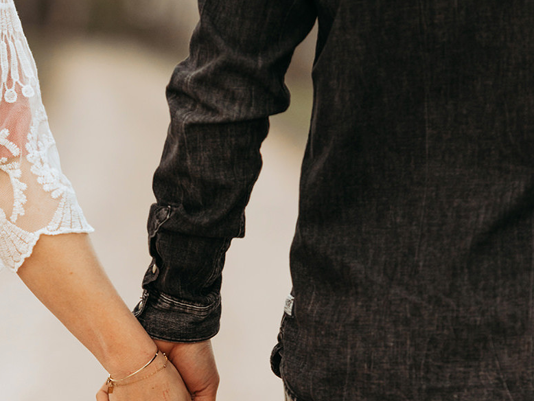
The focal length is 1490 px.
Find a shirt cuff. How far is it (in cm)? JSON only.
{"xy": [178, 317], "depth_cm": 142.3}
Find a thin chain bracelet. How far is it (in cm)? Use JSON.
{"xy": [138, 373], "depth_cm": 137.8}
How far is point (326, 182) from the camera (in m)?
1.228
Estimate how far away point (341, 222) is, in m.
1.235
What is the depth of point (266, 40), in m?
1.277
